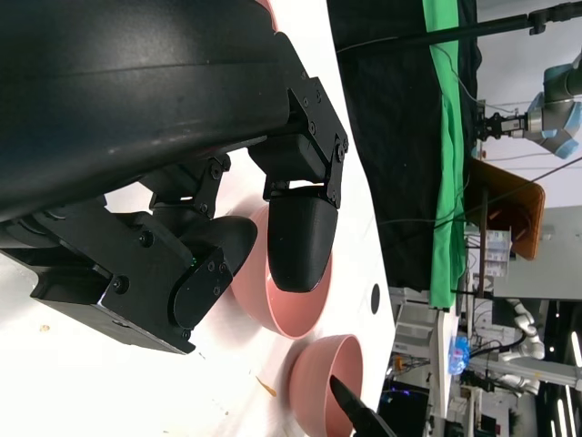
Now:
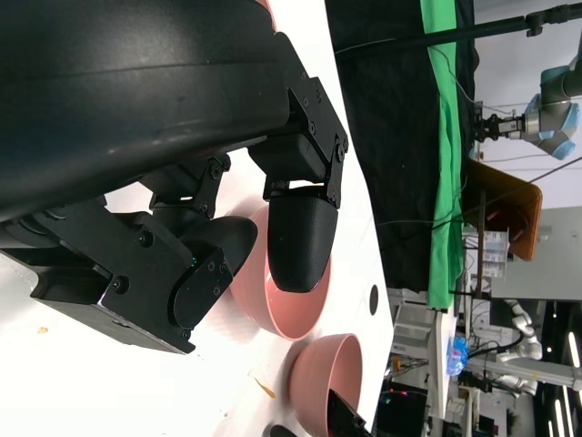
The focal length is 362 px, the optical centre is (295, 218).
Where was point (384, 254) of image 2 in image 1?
[385, 253]
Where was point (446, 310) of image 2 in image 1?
[447, 310]
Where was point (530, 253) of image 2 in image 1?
[533, 252]
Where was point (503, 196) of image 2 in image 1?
[505, 195]
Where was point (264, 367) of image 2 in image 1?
[265, 365]
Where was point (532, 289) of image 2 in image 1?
[534, 289]
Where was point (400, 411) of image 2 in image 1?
[402, 410]
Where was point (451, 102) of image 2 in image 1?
[453, 100]
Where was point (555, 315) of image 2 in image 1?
[557, 314]
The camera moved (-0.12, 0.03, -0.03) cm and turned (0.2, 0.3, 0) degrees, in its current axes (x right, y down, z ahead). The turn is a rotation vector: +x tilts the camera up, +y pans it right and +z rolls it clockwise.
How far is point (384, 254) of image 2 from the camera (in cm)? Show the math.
In image 1: (385, 253)
Lens distortion: small
Corrected for the turn = (385, 253) rotated by (-0.2, -0.3, 0) degrees = (383, 254)
Shift in x = 383 - 384 = -1 px, too small to triangulate
Estimated depth ≈ 105.6 cm
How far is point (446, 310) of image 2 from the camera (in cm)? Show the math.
In image 1: (447, 310)
Lens distortion: small
Corrected for the turn = (447, 310) rotated by (-0.2, -0.3, 0) degrees = (445, 311)
Shift in x = 445 - 446 = -1 px, too small to triangulate
Estimated depth ≈ 111.1 cm
